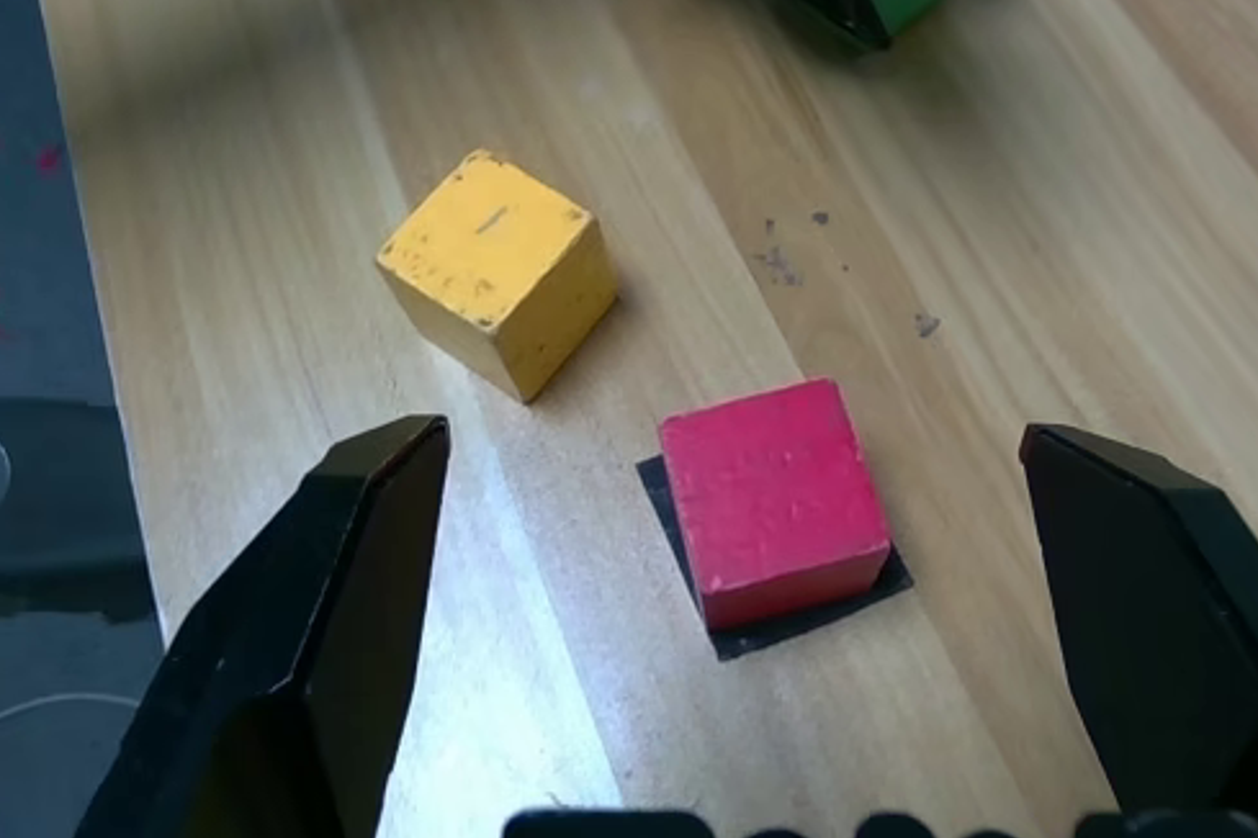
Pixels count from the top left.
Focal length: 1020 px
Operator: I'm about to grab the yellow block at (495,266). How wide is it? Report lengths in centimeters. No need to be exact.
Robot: 5 cm
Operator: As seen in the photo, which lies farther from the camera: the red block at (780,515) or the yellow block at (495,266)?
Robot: The yellow block
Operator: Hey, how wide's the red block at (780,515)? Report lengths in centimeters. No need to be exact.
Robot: 4 cm
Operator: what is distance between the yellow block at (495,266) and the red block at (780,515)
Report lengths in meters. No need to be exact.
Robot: 0.09 m
